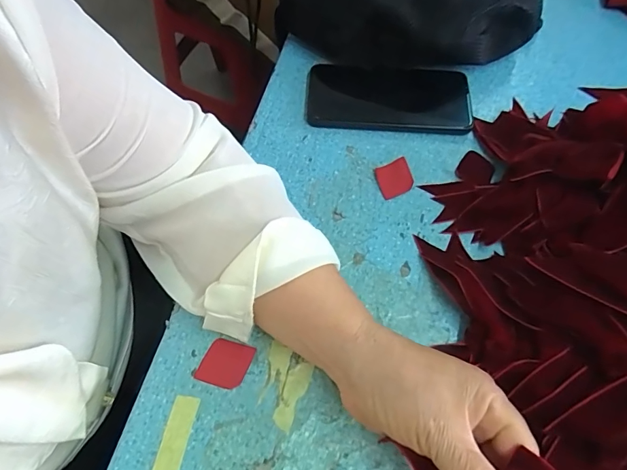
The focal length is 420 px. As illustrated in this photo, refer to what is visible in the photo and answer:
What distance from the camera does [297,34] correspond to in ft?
1.481

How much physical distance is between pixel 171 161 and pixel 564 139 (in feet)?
1.051

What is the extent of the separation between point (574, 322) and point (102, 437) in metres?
0.496

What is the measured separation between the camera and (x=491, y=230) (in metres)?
0.359

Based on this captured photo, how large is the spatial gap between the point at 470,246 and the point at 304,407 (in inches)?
7.63

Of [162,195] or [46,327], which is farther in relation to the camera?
[162,195]

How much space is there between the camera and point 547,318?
0.282 m

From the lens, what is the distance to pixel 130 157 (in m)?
0.260

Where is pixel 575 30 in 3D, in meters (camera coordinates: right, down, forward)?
(0.305, -0.237, 0.484)

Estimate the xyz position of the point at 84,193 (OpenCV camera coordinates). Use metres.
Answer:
(-0.141, -0.026, 0.256)

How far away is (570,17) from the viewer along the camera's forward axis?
0.494 metres

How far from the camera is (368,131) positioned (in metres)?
0.408

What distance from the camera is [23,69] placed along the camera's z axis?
18.0 centimetres

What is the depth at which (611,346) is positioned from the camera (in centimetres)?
25.6

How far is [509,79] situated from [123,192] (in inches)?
15.77

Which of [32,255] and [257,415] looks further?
[257,415]

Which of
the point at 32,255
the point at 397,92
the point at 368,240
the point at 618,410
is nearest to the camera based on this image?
the point at 32,255

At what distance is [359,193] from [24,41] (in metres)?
0.267

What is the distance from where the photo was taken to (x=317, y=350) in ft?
0.895

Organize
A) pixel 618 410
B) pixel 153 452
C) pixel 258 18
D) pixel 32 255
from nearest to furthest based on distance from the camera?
pixel 32 255 < pixel 618 410 < pixel 153 452 < pixel 258 18

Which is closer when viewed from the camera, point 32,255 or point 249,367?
point 32,255

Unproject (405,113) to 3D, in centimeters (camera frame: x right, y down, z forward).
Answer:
(10.6, -14.0, 47.7)

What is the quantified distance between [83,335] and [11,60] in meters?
0.176
